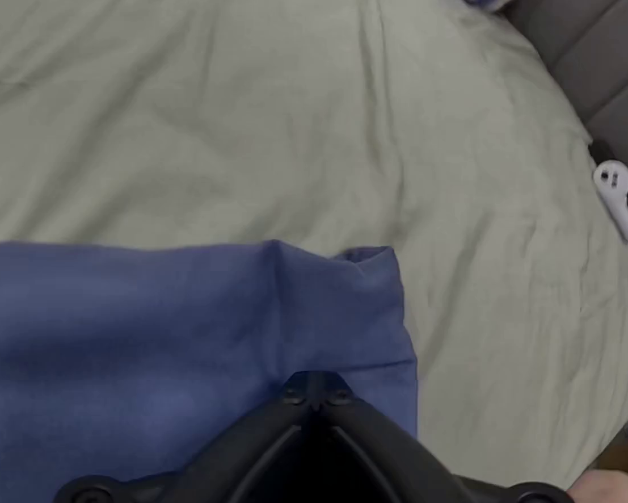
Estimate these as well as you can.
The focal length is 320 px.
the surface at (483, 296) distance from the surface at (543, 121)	36 cm.
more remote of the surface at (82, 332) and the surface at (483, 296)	The surface at (483, 296).
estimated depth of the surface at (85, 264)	12 cm.
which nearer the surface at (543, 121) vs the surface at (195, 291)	The surface at (195, 291).
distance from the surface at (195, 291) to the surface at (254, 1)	29 cm.
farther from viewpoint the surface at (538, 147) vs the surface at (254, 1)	The surface at (538, 147).
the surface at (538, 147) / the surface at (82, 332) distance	46 cm.
